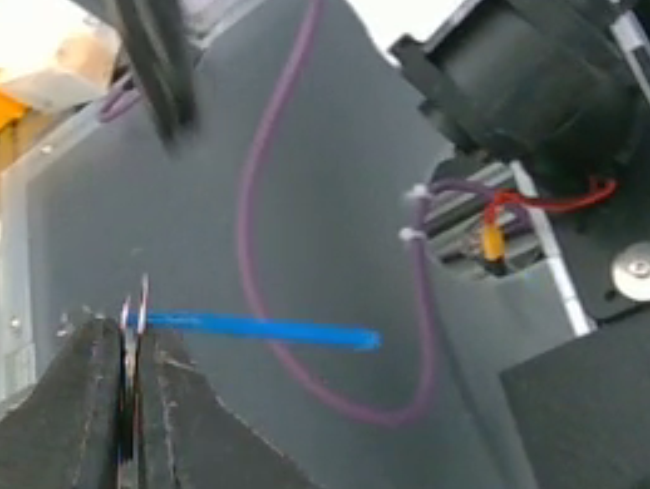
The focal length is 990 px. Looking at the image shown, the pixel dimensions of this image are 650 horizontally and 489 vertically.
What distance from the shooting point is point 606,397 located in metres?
0.50

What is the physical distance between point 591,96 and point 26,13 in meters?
0.55

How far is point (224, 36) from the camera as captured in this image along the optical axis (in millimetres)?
782

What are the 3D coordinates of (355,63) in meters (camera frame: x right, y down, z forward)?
(0.018, -0.123, 0.683)

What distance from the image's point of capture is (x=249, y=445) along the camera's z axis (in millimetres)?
97

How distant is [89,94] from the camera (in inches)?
33.83

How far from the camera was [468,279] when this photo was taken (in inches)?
22.54

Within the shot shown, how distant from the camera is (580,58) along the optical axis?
44.0 centimetres

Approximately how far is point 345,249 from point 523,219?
0.12 metres

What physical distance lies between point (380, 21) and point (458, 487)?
24.5 cm

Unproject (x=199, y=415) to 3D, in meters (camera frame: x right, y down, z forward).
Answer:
(-0.014, 0.018, 0.105)

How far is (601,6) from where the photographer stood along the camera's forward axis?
445mm

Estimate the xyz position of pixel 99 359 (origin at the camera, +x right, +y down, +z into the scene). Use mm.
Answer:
(-29, 15, 124)

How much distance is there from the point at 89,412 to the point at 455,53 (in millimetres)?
365

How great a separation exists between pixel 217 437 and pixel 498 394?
17.88 inches

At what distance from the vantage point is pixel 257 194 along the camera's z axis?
69.8cm

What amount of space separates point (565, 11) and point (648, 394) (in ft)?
0.60

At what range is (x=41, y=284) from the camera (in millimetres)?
823
